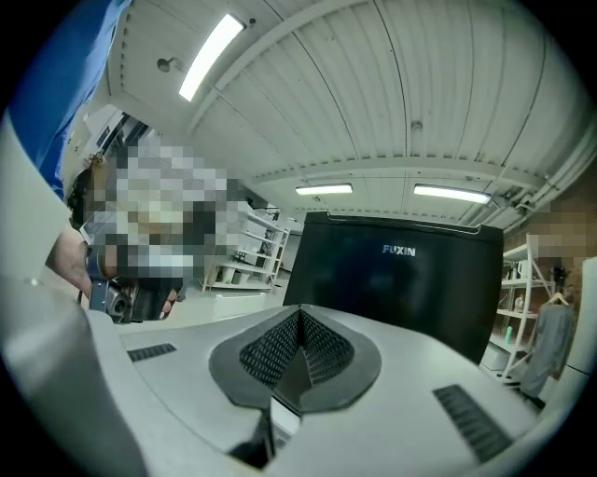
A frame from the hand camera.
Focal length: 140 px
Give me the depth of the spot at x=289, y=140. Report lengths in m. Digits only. 1.99
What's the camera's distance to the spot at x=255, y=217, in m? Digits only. 3.32
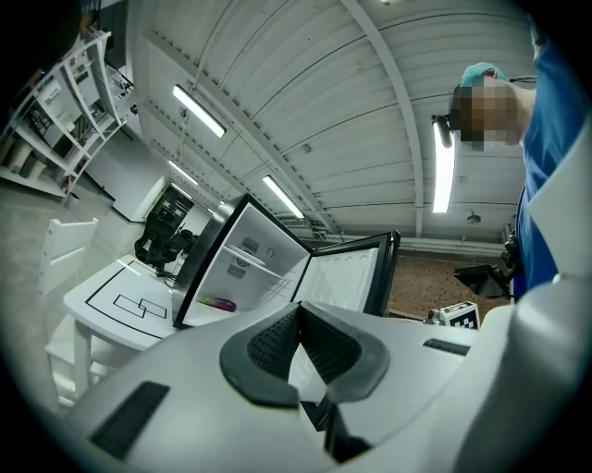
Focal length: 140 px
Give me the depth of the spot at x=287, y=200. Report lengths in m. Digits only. 2.69
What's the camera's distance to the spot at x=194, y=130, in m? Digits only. 2.24
